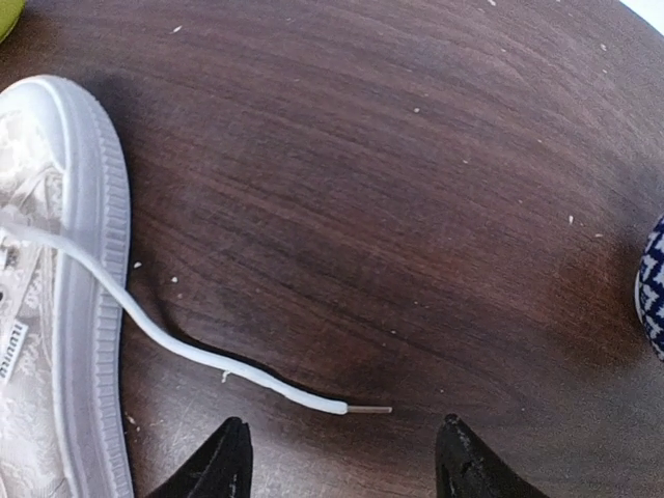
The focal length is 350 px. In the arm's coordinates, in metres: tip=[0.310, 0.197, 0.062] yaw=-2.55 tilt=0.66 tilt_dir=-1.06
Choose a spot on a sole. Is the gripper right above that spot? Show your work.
Sole: pixel (95, 184)
Where the gripper would land: (335, 402)
Gap right in the picture ~ -0.105 m
Gap up in the picture ~ 0.090 m
Picture right, in the arm's axes = (cos(yaw), sin(yaw)) = (cos(-2.55), sin(-2.55)) = (-0.830, -0.558)
Picture up, in the arm's axes = (-sin(yaw), cos(yaw)) = (0.558, -0.830)
Move = gap right * picture right + gap up * picture up = -0.105 * (-0.830, -0.558) + 0.090 * (0.558, -0.830) = (0.137, -0.016) m
Goal = tip + move = (0.310, 0.197) + (0.137, -0.016) = (0.447, 0.181) m
Length of the move = sqrt(0.137**2 + (-0.016)**2) = 0.138 m
Lined up (within 0.02 m)? 0.138 >= 0.02, so no
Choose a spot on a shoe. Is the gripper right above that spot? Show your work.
Shoe: pixel (63, 173)
Where the gripper would land: (335, 402)
Gap right in the picture ~ -0.113 m
Gap up in the picture ~ 0.089 m
Picture right, in the arm's axes = (cos(yaw), sin(yaw)) = (cos(-2.55), sin(-2.55)) = (-0.830, -0.558)
Picture up, in the arm's axes = (-sin(yaw), cos(yaw)) = (0.558, -0.830)
Move = gap right * picture right + gap up * picture up = -0.113 * (-0.830, -0.558) + 0.089 * (0.558, -0.830) = (0.143, -0.011) m
Goal = tip + move = (0.310, 0.197) + (0.143, -0.011) = (0.453, 0.186) m
Length of the move = sqrt(0.143**2 + (-0.011)**2) = 0.143 m
Lined up (within 0.02 m)? 0.143 >= 0.02, so no
